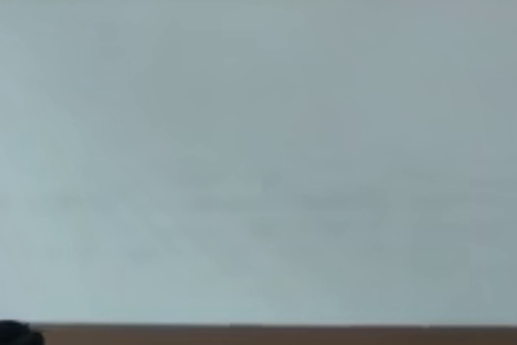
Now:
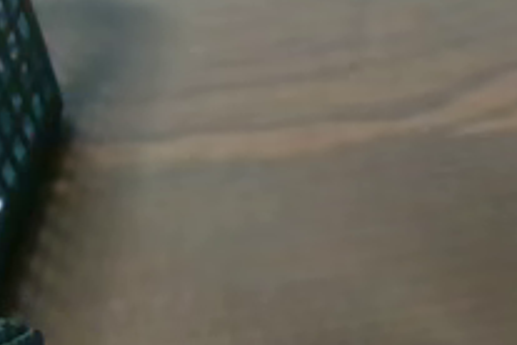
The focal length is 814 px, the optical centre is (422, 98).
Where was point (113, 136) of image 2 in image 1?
out of view
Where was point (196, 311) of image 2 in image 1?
out of view
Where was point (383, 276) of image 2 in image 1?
out of view
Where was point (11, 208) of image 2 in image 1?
out of view
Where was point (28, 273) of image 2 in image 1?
out of view
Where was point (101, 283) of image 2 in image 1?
out of view
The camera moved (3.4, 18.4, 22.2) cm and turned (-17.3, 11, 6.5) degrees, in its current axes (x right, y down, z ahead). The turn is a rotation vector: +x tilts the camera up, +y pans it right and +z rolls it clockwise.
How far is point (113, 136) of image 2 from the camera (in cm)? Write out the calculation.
Match in image 1: out of view, so can't triangulate
Depth ≈ 33.4 cm
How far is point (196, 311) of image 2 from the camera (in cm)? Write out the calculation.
Match in image 1: out of view, so can't triangulate
Depth ≈ 27.0 cm
